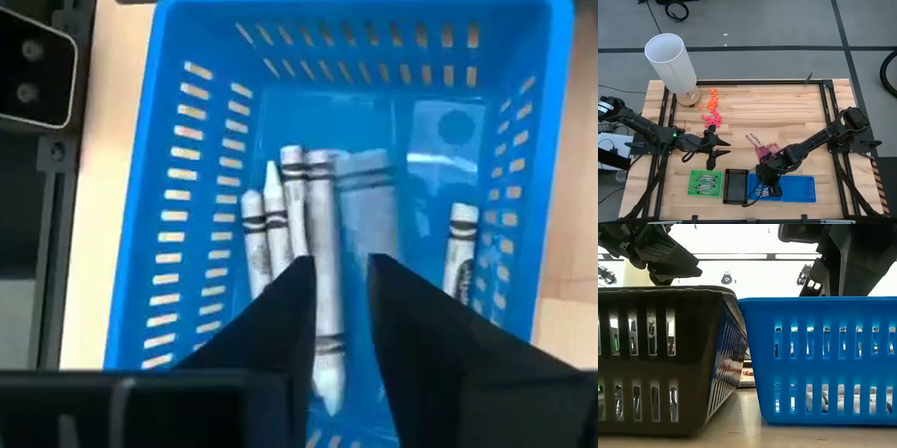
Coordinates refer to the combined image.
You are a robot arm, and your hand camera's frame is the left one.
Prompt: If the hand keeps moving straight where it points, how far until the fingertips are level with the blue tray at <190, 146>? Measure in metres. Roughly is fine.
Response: about 0.05 m

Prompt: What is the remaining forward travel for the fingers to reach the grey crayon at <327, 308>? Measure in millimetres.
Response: about 44 mm

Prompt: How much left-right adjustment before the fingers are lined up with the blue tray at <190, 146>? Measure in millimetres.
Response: left 47 mm

